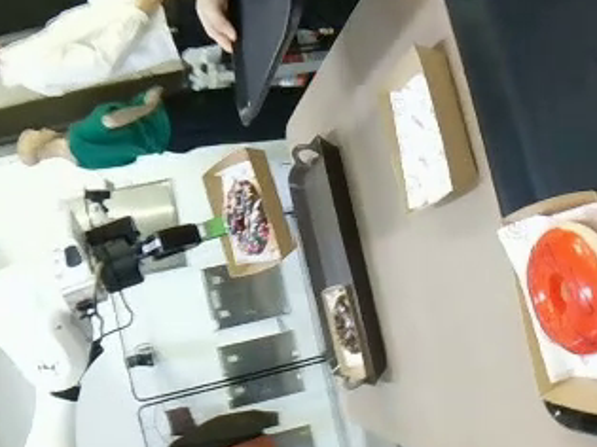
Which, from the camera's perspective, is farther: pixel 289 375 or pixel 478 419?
pixel 289 375

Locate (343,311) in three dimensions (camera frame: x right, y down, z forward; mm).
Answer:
(70, 135, 1053)

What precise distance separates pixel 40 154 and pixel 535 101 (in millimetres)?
2910

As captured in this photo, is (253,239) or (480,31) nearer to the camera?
(480,31)

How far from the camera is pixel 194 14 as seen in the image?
2.49 metres

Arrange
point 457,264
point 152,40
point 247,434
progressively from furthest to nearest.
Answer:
point 247,434
point 152,40
point 457,264

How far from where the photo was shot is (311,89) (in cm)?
111.1

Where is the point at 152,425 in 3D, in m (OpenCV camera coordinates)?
(-0.970, 1.301, 4.301)

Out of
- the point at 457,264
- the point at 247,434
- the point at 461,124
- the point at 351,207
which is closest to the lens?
the point at 461,124

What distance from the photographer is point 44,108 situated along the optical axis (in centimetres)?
471.6

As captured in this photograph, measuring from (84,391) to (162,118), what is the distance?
7.137ft

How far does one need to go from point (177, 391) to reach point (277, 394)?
2.200 feet

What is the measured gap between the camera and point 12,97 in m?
4.75

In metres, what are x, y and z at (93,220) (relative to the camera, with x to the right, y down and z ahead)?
(-0.259, -0.007, 0.848)

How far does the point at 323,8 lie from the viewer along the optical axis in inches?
107.20

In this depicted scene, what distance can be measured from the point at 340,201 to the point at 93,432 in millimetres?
3771

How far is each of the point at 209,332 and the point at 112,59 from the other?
97.71 inches

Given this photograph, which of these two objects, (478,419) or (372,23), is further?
(372,23)

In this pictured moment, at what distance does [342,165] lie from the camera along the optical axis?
1022 millimetres

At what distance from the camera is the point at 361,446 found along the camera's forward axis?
4495mm

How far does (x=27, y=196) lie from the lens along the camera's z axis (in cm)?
442.4

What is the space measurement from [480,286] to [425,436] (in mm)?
318

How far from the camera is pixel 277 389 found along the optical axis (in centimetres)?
448.9
